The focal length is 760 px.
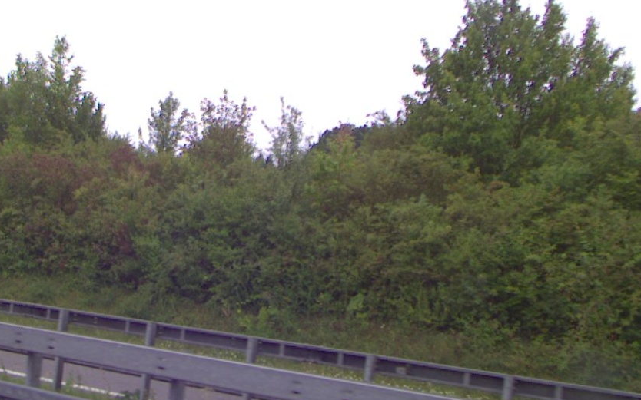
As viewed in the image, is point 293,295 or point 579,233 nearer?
point 579,233

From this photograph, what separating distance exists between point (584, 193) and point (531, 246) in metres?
2.38

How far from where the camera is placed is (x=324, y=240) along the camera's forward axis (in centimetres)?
2325

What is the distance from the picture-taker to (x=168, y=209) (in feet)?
88.0

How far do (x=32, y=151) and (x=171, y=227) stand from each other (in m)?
10.5

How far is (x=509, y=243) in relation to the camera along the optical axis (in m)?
21.5

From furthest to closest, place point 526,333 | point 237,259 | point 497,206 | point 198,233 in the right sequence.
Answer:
1. point 198,233
2. point 237,259
3. point 497,206
4. point 526,333

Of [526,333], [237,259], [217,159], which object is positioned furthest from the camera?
[217,159]

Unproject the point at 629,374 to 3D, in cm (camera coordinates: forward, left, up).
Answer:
(1935, -722, -407)

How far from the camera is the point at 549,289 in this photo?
20.9 m

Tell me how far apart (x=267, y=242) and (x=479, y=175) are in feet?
22.1

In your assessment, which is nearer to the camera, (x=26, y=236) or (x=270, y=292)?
(x=270, y=292)

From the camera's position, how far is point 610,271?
66.5ft

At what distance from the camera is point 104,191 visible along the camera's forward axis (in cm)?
2734

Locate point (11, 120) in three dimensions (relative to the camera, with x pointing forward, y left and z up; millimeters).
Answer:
(33155, 13886, 3589)

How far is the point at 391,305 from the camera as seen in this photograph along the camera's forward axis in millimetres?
22436

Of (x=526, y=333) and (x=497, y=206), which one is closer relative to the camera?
(x=526, y=333)

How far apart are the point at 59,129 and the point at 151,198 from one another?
354 inches

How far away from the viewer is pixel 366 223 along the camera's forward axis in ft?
79.0

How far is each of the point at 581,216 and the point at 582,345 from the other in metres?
3.65

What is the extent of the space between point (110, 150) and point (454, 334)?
794 inches

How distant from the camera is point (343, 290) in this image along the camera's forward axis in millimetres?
23469

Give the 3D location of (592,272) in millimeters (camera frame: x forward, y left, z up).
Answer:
(20815, -6768, -1864)
